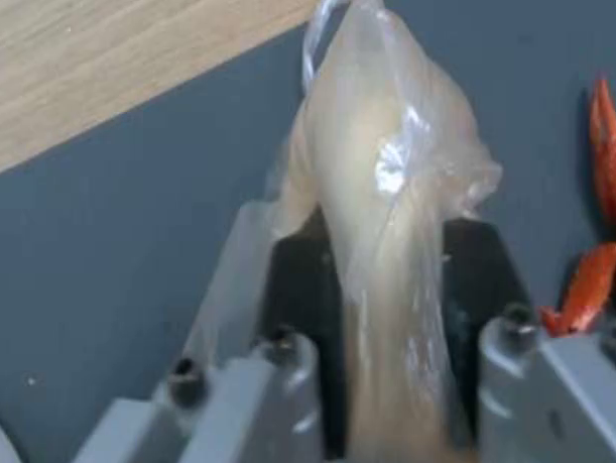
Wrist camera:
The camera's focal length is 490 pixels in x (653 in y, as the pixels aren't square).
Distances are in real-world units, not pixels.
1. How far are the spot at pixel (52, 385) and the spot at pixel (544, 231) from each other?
about 6.7 inches
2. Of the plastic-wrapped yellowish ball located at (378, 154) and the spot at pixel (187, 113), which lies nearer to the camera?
the plastic-wrapped yellowish ball located at (378, 154)
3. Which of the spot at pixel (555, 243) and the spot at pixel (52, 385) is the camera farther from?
the spot at pixel (52, 385)
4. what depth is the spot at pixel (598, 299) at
about 5.0 inches
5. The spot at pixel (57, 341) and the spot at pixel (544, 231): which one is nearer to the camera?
the spot at pixel (544, 231)
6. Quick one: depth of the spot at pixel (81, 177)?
about 8.1 inches
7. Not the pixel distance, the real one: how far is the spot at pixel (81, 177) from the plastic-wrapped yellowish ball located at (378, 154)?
about 5.6 inches
